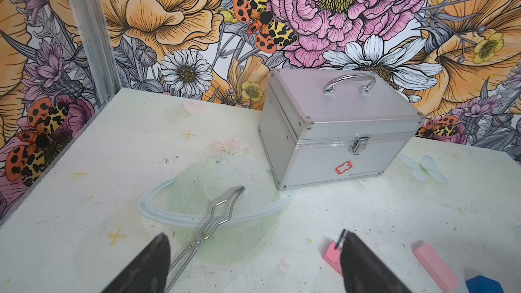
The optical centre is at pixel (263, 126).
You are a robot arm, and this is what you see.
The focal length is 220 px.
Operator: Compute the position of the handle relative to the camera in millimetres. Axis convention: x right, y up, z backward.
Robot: (194, 78, -409)
